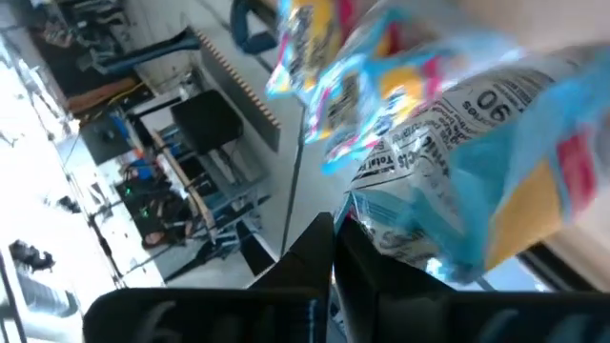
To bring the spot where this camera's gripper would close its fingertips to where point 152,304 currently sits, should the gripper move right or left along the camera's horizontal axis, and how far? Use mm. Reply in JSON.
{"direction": "left", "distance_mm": 28}

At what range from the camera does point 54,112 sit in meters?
4.489

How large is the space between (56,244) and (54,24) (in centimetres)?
314.0

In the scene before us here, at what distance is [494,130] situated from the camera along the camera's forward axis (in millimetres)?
98

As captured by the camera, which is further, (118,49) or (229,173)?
(118,49)

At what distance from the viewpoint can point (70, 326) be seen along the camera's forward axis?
3.738 meters

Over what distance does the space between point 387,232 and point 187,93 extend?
451.0cm

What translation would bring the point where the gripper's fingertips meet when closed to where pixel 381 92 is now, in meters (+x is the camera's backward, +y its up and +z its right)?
(-0.106, 0.076, 0.042)

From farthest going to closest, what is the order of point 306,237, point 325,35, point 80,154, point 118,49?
1. point 118,49
2. point 80,154
3. point 325,35
4. point 306,237

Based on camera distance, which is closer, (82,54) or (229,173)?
(229,173)

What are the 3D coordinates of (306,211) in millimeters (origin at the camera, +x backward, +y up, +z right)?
(-3249, -395, -7)

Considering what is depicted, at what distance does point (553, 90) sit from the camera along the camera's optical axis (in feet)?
0.339

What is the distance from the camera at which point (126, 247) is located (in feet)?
13.340

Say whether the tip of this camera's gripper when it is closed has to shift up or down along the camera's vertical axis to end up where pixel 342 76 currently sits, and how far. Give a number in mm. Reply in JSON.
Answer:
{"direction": "up", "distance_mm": 91}

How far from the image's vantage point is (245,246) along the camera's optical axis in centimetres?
536.9

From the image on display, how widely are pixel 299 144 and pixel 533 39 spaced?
2404 mm

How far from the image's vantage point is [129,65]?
3.153m

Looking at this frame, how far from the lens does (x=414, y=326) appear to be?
0.046 meters

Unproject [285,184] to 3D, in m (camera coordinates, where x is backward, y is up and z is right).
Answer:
(-3.344, -0.109, -0.233)

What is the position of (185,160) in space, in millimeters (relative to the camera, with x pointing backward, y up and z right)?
(-3794, 169, -1498)

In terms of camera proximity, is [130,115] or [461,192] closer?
[461,192]

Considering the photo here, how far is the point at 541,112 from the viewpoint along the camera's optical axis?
0.333 feet

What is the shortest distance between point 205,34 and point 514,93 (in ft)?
11.288

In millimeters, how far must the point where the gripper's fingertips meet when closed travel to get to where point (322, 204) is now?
2744

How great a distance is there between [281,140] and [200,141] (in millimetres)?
966

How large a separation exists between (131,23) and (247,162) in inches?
139.52

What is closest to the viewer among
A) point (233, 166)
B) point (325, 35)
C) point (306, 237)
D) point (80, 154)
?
point (306, 237)
